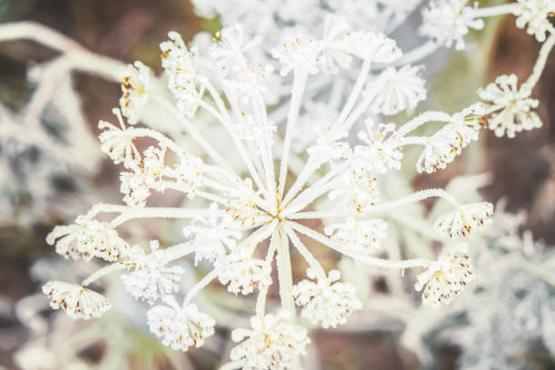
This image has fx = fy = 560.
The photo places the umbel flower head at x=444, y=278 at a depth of 115 millimeters.
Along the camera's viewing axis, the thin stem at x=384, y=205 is 115 millimeters out.
